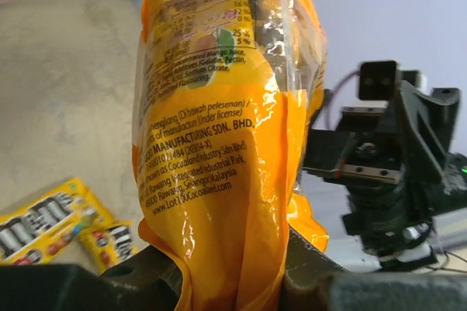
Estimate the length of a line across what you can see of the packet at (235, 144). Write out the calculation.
True size ≈ 5.0 cm
Edge pixels: (133, 137), (301, 150)
Apparent size = √((301 − 133)² + (150 − 137)²) = 169 px
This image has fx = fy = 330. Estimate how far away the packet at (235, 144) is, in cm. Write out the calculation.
Distance = focal length × true size / apparent size = 330 × 5.0 / 169 = 9.8 cm
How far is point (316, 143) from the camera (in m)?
0.31
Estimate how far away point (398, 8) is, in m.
0.68
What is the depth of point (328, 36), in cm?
69.4
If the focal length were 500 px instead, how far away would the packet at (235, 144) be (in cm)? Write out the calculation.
Distance = focal length × true size / apparent size = 500 × 5.0 / 169 = 14.8 cm
